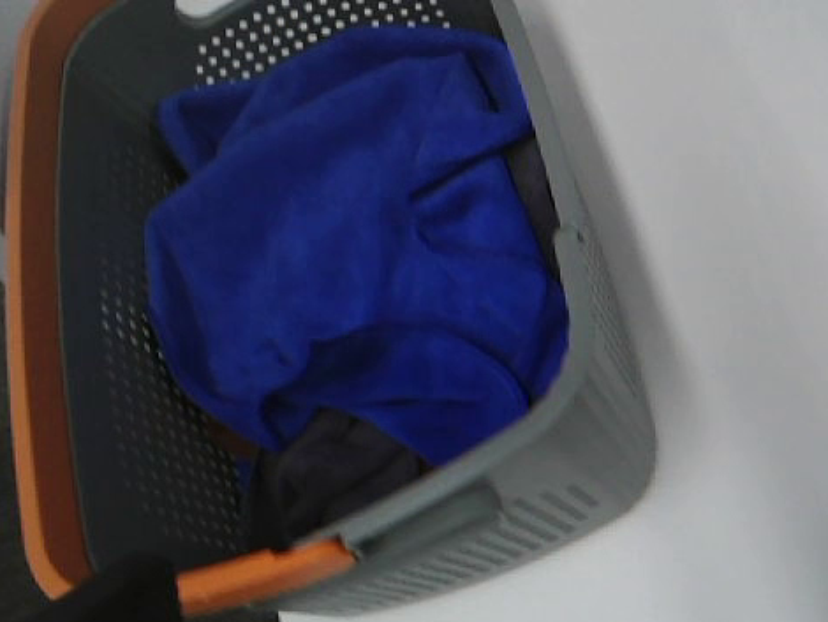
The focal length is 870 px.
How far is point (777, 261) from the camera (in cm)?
50.2
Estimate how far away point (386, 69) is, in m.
0.536
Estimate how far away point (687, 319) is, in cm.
50.8
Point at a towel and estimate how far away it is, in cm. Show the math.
Pixel: (346, 266)
Endpoints: (150, 293), (529, 222)
Span in the image = sqrt((529 - 150)**2 + (293 - 222)**2) = 386 px
Physical span ~ 22.2 cm
Distance = focal length * physical span / span in the image = 870 * 22.2 / 386 = 50.0 cm
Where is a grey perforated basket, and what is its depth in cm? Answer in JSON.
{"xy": [578, 443], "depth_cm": 35.6}
